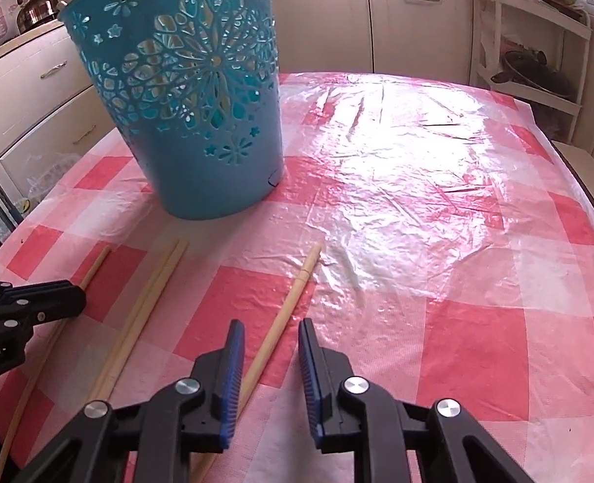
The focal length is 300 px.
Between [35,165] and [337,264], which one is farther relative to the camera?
[35,165]

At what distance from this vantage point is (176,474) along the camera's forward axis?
4.4 cm

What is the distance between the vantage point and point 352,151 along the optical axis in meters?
0.229

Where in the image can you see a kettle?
(37, 6)

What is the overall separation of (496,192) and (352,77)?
0.259 metres

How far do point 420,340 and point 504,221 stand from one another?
104 mm

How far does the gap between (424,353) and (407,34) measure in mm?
1088

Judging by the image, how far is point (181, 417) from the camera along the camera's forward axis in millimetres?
62

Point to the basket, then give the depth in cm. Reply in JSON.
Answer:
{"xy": [194, 89], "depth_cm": 12.6}

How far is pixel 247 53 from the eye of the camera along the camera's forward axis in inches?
5.07

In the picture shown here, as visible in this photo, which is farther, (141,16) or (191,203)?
(191,203)

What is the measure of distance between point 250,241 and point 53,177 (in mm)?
985

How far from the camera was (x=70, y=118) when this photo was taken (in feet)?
2.920

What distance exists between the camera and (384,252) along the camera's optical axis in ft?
0.512

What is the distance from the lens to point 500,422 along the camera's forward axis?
84mm

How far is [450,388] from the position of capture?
3.99 inches

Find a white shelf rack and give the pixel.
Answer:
(532, 50)

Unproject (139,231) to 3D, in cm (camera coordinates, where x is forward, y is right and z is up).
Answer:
(19.2, -11.0, 0.8)

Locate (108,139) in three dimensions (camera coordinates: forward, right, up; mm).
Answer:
(310, -233, 132)

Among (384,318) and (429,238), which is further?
(429,238)
